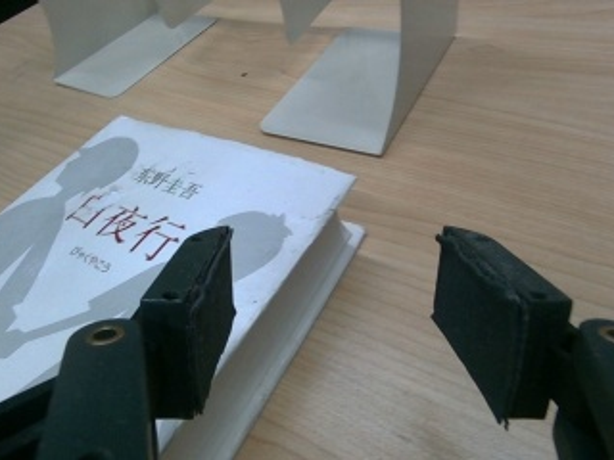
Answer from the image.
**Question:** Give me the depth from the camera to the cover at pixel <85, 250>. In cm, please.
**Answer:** 16.0

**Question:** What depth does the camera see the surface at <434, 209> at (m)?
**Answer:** 0.196

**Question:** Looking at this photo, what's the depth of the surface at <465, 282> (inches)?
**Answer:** 3.5

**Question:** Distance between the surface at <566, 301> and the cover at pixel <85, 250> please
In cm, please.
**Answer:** 15.8

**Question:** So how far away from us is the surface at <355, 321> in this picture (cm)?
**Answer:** 16.9

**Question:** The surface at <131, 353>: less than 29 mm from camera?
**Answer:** no

